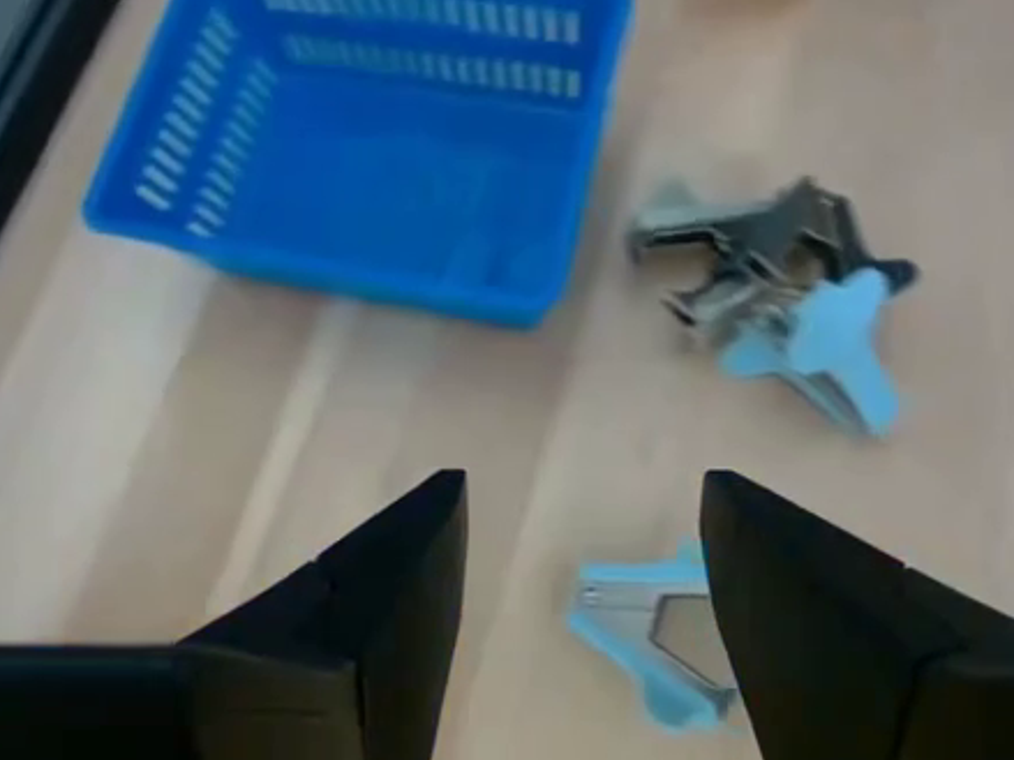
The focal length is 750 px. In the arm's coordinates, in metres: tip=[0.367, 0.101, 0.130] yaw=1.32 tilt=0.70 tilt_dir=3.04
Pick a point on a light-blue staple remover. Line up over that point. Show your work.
Light-blue staple remover: pixel (657, 638)
Spot straight below the gripper: (599, 571)
Offset right in the image ≈ 0.017 m
Offset up in the image ≈ -0.019 m
Image right, in the arm's axes = (cos(yaw), sin(yaw)) = (cos(1.32), sin(1.32)) = (0.248, 0.969)
Image up, in the arm's axes = (-sin(yaw), cos(yaw)) = (-0.969, 0.248)
Move = offset right · image right + offset up · image up = 0.017 · (0.248, 0.969) + (-0.019) · (-0.969, 0.248) = (0.023, 0.012) m
New position = tip + move = (0.367, 0.101) + (0.023, 0.012) = (0.390, 0.113) m
Distance to move = √(0.023² + 0.012²) = 0.026 m
Lined up before moving (within 0.02 m)? 0.026 ≥ 0.02, so no
